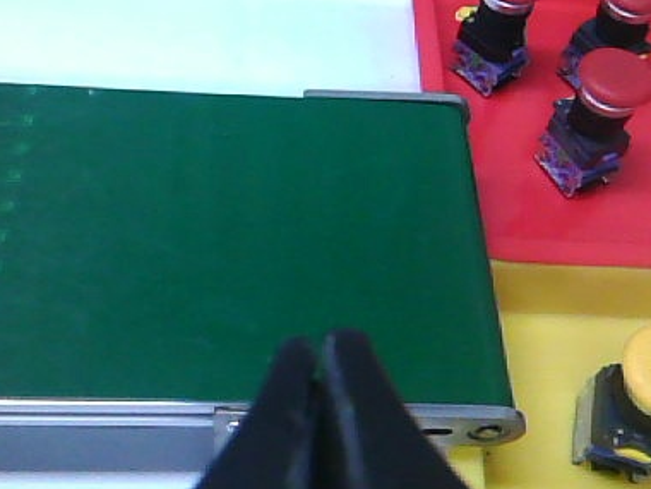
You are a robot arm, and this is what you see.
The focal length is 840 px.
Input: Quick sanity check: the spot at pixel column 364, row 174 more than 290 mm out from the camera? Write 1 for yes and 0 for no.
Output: 1
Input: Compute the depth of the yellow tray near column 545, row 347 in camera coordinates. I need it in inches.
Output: 16.0 in
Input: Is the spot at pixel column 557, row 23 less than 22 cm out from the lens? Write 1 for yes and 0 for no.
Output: 0
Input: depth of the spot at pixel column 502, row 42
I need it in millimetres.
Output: 462 mm
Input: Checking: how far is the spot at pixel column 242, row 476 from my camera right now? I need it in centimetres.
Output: 8.0 cm
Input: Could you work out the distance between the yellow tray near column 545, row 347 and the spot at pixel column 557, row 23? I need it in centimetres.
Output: 23.1 cm
